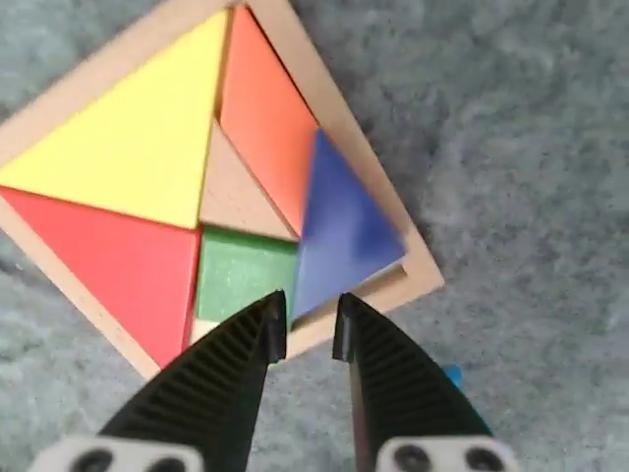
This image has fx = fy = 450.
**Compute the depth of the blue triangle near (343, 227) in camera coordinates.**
It's about 15.1 centimeters away.

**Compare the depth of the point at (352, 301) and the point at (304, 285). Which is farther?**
Looks like the point at (304, 285).

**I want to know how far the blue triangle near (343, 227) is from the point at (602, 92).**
Just about 8.8 centimeters.

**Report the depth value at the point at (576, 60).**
I'd say 13.1 centimeters.

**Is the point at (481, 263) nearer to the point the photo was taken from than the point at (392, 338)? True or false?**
False.

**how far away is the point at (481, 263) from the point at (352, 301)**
Just about 6.2 centimeters.

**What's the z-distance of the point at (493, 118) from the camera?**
The camera is 13.9 centimeters from the point at (493, 118).

